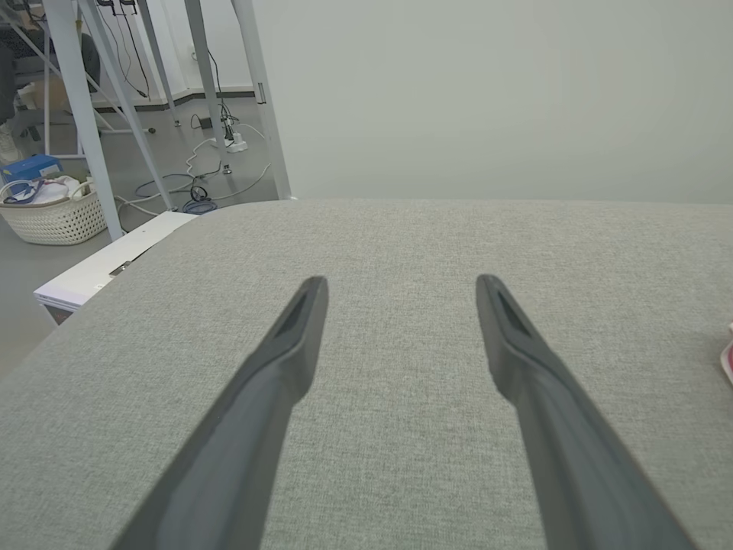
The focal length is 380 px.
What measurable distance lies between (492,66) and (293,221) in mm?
394

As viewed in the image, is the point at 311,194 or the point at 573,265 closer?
the point at 573,265

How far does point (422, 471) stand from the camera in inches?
7.48

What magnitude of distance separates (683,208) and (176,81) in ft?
10.166

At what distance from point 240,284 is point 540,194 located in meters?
0.550

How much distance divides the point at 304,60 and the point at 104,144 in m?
2.170

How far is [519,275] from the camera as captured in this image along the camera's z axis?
0.974ft

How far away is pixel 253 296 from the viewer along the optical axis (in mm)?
315

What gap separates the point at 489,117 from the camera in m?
0.588

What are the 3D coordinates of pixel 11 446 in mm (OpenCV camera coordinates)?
(-218, 106, 230)

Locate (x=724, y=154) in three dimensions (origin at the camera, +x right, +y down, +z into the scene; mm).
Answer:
(576, -194, 543)

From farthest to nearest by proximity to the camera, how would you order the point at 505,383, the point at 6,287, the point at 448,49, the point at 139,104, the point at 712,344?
the point at 139,104
the point at 6,287
the point at 448,49
the point at 712,344
the point at 505,383

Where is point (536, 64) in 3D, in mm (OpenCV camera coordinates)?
(254, -316, 527)

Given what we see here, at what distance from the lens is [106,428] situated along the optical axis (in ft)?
0.761

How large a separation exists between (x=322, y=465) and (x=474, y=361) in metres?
0.109

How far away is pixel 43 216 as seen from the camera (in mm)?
1142

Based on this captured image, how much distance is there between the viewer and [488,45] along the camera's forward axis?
52.6cm

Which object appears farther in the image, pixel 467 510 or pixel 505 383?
pixel 467 510

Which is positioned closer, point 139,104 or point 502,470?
point 502,470

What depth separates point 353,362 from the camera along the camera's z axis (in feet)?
0.807

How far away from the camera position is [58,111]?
2.076 m

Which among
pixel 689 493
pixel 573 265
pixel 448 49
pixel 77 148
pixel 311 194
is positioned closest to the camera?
pixel 689 493

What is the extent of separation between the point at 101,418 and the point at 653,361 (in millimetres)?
346
